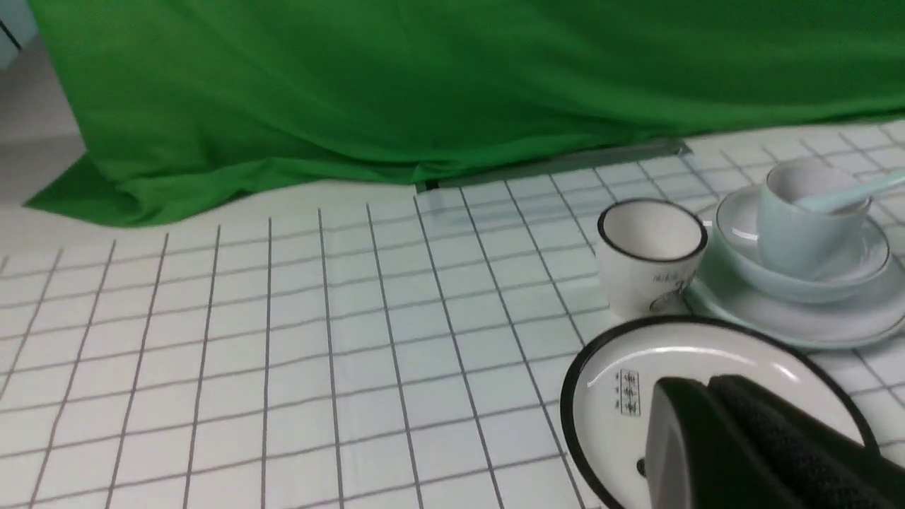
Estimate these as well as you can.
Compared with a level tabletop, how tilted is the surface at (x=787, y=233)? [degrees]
approximately 85°

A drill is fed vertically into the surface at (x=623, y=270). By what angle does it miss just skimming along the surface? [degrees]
approximately 8°

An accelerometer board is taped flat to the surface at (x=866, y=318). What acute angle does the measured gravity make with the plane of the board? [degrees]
approximately 79°

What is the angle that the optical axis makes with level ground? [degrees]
approximately 40°

